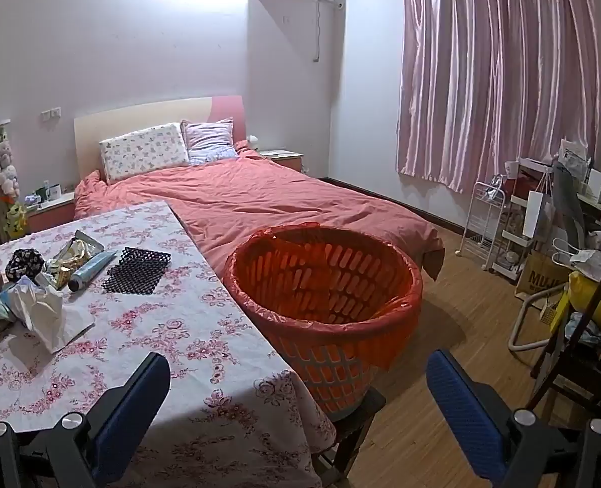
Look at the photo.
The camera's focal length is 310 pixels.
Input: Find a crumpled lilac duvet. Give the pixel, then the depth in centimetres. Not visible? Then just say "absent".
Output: absent
Input: is there a coral cover here
Output: yes
Input: Give the pixel coordinates of the shiny snack bag. Not visible? Then just say "absent".
Output: [72, 258]
